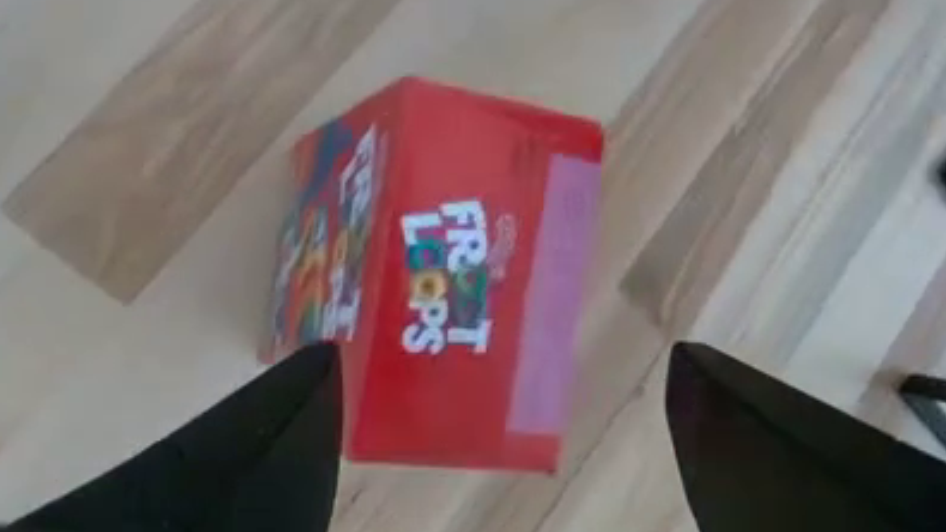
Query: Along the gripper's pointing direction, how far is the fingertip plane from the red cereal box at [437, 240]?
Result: approx. 0.046m
